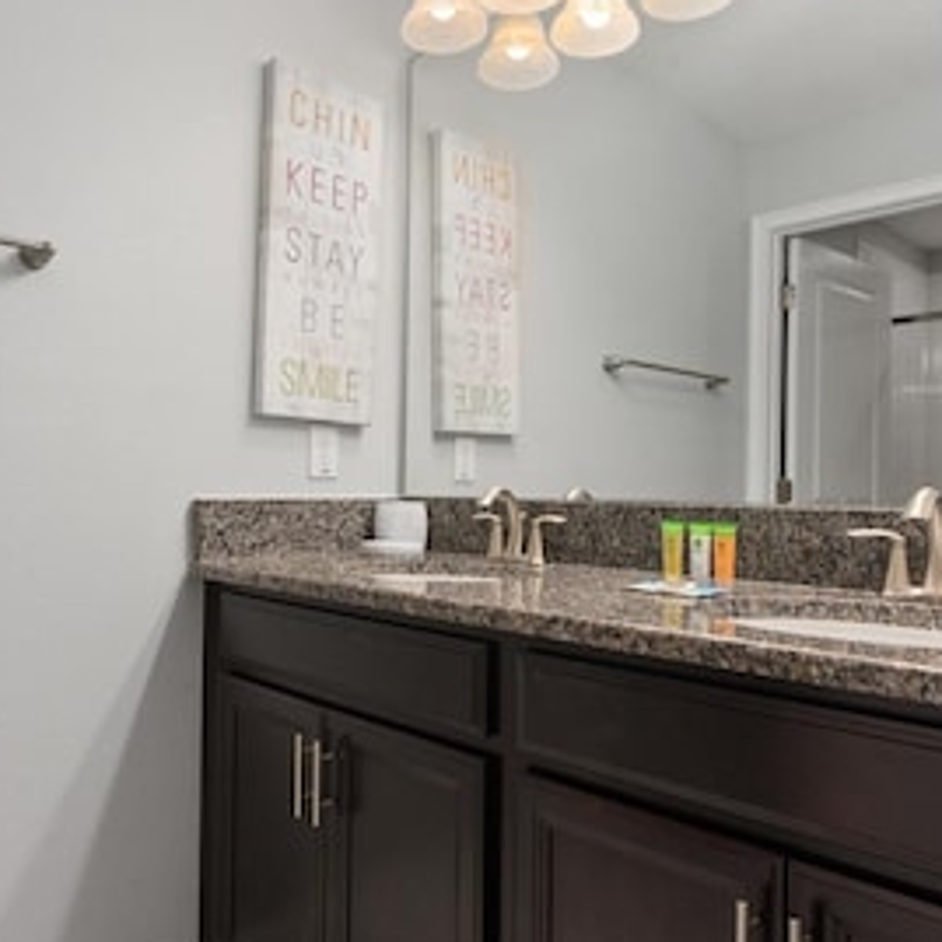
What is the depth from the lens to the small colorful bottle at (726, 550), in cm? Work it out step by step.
Opposite edges: (725, 521), (725, 588)
True size across the view ≈ 11.0 cm
Apparent size = 588 − 521 = 67 px
Focal length ≈ 900 px
Distance from the camera = focal length × true size / apparent size = 900 × 11.0 / 67 = 147.8 cm
